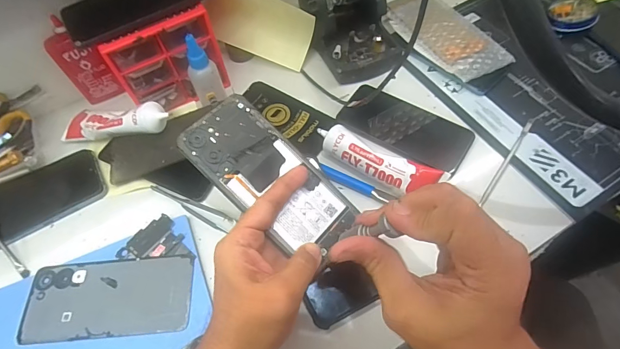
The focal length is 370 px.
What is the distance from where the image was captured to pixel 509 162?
0.425 metres

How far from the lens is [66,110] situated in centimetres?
50.4

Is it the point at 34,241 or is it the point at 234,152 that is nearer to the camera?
the point at 234,152

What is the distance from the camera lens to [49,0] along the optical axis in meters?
0.411

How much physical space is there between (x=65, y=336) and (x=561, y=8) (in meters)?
0.740

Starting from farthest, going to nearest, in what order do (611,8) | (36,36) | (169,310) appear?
(611,8), (36,36), (169,310)

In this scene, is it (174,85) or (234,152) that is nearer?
(234,152)

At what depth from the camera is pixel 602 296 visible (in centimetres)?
101.8

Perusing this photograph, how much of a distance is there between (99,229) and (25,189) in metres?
0.304

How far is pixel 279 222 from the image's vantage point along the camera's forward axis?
1.018ft

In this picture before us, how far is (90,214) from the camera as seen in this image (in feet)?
1.381

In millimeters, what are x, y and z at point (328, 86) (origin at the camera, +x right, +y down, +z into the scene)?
(25, -120, 504)

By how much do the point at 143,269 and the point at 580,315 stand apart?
629 millimetres

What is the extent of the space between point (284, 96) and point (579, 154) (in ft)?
1.206

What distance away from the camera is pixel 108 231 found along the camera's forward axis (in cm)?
40.9

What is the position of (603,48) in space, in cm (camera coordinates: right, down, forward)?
(41.3, -17.7, 51.5)

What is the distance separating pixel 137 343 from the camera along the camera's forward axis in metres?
0.335

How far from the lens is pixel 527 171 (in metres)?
0.420

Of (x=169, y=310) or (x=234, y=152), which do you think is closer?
(x=234, y=152)

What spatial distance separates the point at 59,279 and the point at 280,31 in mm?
396

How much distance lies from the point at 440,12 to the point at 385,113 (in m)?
0.272

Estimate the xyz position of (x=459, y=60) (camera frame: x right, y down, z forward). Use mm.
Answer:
(198, -150, 484)

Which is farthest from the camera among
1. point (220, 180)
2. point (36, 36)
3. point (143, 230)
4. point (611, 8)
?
point (611, 8)
